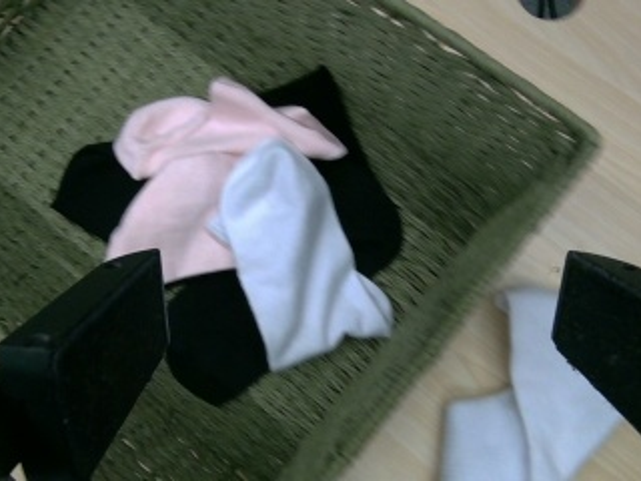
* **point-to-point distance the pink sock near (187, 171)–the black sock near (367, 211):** 11.9 centimetres
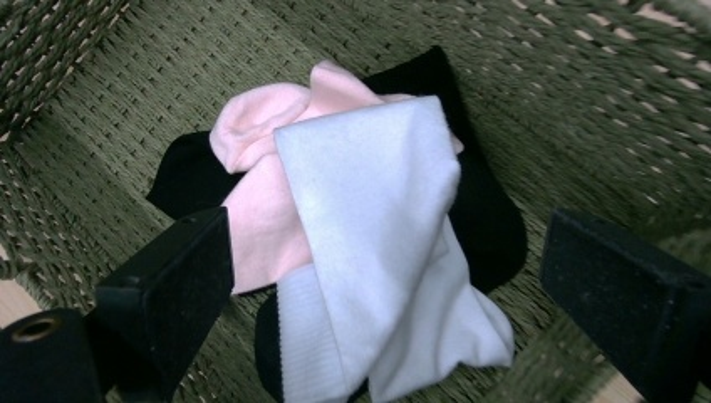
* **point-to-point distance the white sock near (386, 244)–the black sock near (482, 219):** 7.0 centimetres
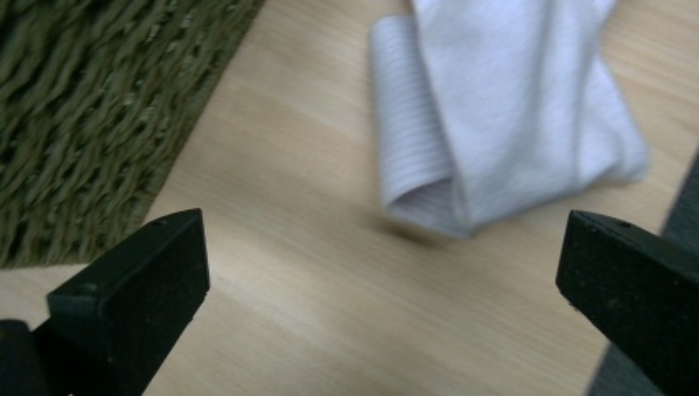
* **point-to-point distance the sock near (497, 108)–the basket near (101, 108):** 11.6 centimetres
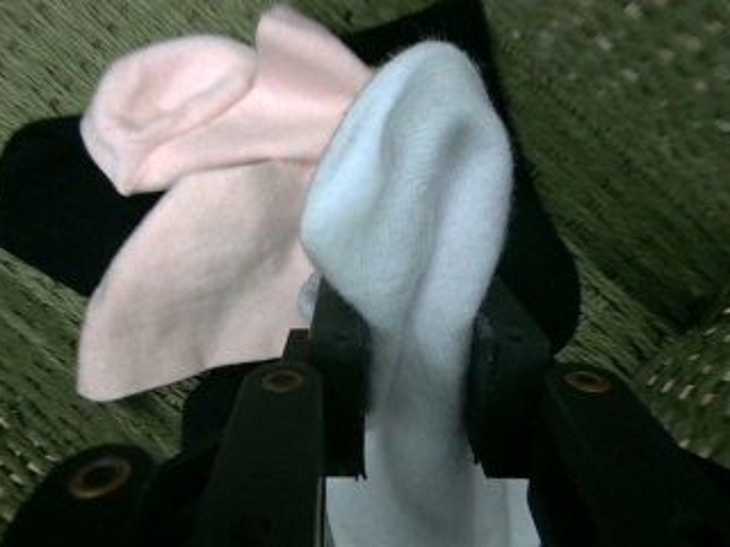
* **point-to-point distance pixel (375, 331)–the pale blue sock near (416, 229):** 1.8 centimetres
